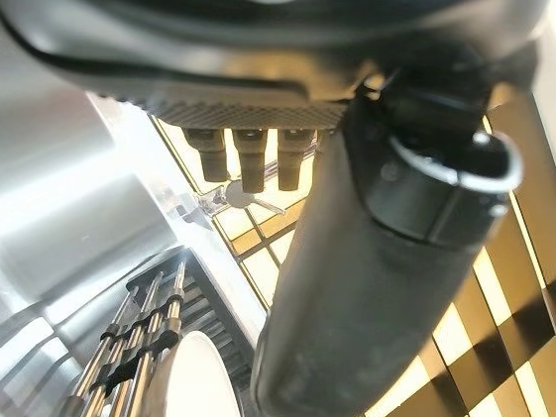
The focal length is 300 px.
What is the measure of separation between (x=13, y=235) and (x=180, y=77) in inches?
16.33

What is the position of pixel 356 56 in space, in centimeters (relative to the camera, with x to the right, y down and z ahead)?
(1.2, -2.3, 4.7)

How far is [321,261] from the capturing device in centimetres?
5.7

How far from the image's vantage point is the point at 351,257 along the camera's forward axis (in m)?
0.053

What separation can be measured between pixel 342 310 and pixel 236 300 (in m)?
0.372

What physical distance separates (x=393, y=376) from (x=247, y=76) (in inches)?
2.69

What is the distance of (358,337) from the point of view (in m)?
0.060

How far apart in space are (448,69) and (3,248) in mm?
463

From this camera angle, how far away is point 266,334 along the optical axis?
0.082m

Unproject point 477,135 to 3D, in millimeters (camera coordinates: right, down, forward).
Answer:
(34, -12, 50)

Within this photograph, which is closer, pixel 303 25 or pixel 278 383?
pixel 303 25

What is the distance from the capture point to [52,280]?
1.176 feet

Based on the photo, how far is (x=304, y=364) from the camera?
2.68 inches

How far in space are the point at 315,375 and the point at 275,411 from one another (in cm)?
2.2

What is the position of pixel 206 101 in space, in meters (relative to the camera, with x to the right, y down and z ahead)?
(-0.015, -0.023, 0.065)

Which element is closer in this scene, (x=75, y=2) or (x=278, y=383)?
(x=75, y=2)

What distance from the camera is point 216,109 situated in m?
0.073

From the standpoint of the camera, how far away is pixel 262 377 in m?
0.082

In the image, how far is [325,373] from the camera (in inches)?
2.63

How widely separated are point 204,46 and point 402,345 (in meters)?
0.065
